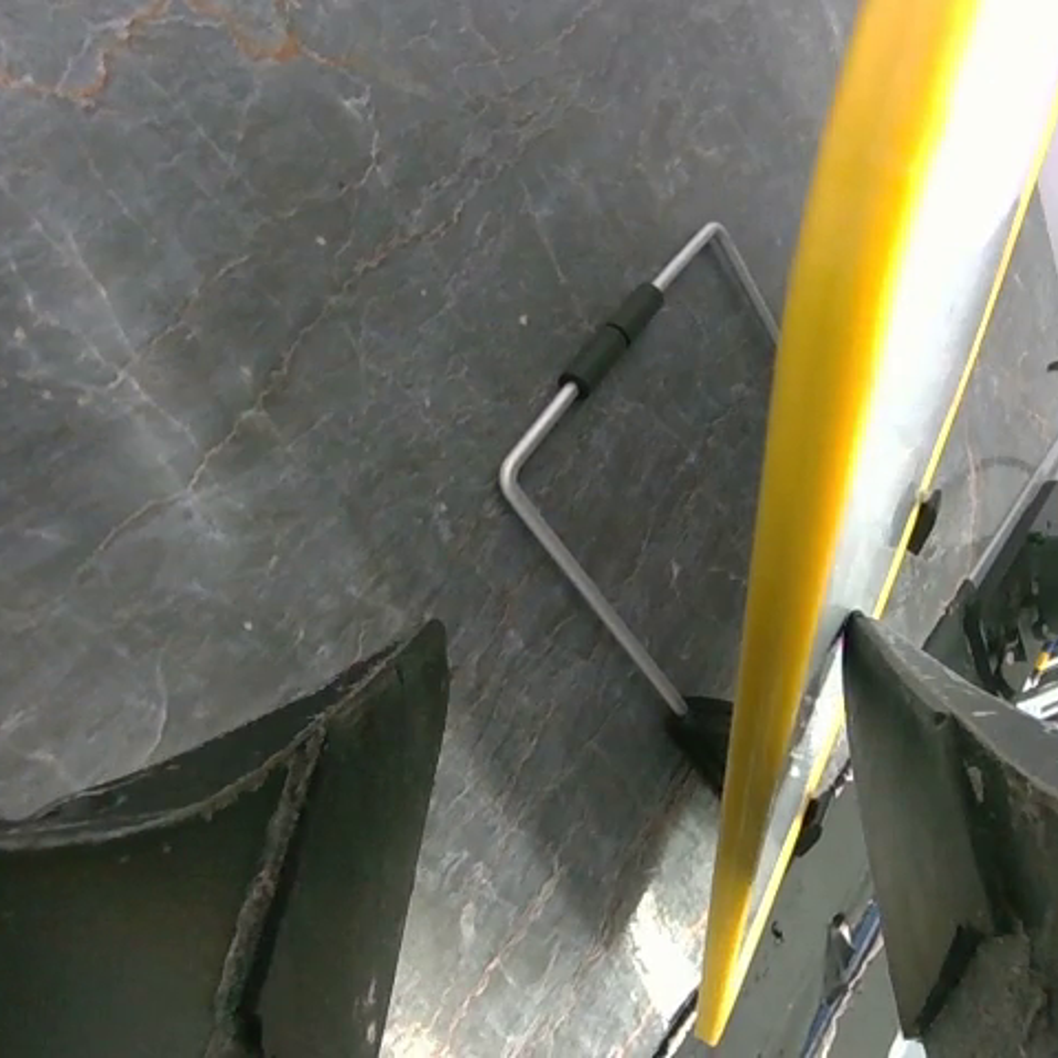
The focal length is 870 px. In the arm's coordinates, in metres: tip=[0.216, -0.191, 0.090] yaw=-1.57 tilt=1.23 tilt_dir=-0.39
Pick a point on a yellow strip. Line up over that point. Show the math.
Yellow strip: at (902, 54)
Spot straight below the gripper: (378, 659)
Offset right in the picture ≈ -0.040 m, after correcting for the viewing angle (in raw pixels, the point is right of the landing spot)
Offset up in the picture ≈ 0.051 m
Picture right, in the arm's axes = (cos(yaw), sin(yaw)) = (cos(-1.57), sin(-1.57)) = (0.001, -1.000)
Picture up, in the arm's axes = (-sin(yaw), cos(yaw)) = (1.000, 0.001)
Move = offset right × picture right + offset up × picture up = -0.040 × (0.001, -1.000) + 0.051 × (1.000, 0.001) = (0.051, 0.040) m
New position = tip + move = (0.216, -0.191) + (0.051, 0.040) = (0.267, -0.151) m
Length of the move = √(0.051² + 0.040²) = 0.065 m
Lined up to begin with (within 0.02 m)? 0.065 ≥ 0.02, so no
